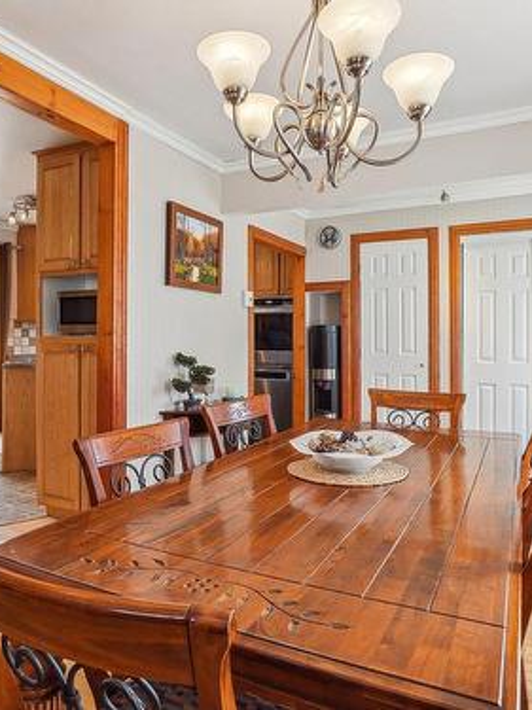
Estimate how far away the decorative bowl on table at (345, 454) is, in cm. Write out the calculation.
Edge pixels: (290, 445), (412, 445)
Real size ≈ 39.3 cm
Apparent size = 412 − 290 = 122 px
Focal length ≈ 540 px
Depth = focal length × real size ÷ apparent size = 540 × 39.3 ÷ 122 = 174.0 cm
